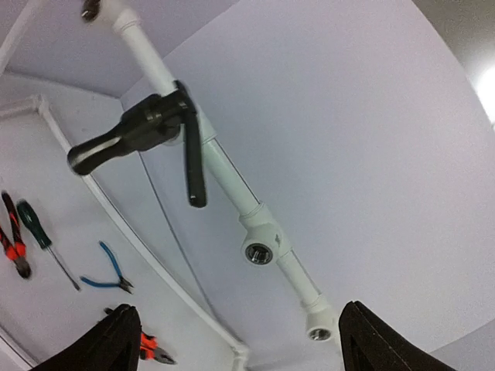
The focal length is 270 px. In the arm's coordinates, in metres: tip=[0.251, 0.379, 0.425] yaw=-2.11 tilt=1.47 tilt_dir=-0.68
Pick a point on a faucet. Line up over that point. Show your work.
Faucet: at (143, 127)
Where the gripper would land: (18, 359)
Gap right in the picture ≈ -0.064 m (measured parallel to the ground, though from here the point appears right of the landing spot)
Gap up in the picture ≈ 0.093 m
Picture right, in the arm's axes = (cos(yaw), sin(yaw)) = (cos(-2.11), sin(-2.11)) = (-0.513, -0.858)
Picture up, in the arm's axes = (-sin(yaw), cos(yaw)) = (0.858, -0.513)
Move = gap right * picture right + gap up * picture up = -0.064 * (-0.513, -0.858) + 0.093 * (0.858, -0.513) = (0.113, 0.007) m
New position = tip + move = (0.251, 0.379) + (0.113, 0.007) = (0.364, 0.386) m
Distance to move = sqrt(0.113^2 + 0.007^2) = 0.113 m
Lined up before moving (within 0.02 m)? 0.113 >= 0.02, so no
